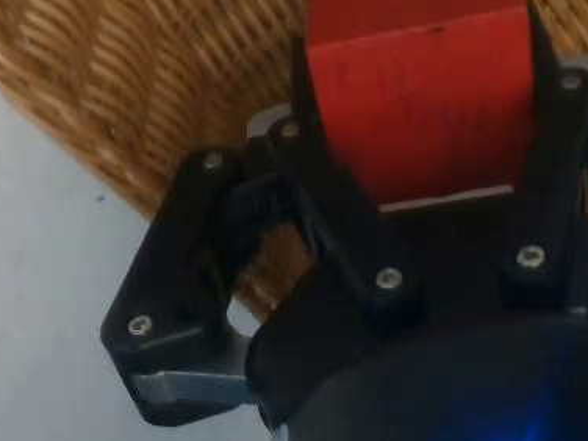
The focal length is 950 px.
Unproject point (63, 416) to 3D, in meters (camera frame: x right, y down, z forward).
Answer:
(-0.104, 0.089, 0.436)

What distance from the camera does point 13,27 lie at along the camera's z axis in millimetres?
254

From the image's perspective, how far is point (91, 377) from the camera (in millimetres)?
422

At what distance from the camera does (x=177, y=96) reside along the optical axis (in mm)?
299

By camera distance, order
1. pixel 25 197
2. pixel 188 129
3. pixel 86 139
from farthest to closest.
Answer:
pixel 25 197
pixel 188 129
pixel 86 139

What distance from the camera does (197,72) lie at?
312 millimetres

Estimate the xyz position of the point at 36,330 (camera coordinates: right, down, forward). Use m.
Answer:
(-0.107, 0.046, 0.401)

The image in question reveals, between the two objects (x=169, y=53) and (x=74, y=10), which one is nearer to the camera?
(x=74, y=10)

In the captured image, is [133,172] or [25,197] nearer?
[133,172]

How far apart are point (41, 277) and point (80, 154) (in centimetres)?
12.9

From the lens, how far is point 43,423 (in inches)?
17.23

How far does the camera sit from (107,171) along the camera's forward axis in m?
0.275

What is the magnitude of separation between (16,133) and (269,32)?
10.1 centimetres

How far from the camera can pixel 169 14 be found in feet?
0.990

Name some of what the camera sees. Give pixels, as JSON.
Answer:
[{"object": "cube", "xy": [423, 60]}]

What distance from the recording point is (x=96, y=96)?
0.890 ft

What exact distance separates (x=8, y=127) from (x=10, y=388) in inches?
5.40

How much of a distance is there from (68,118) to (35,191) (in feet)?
0.339
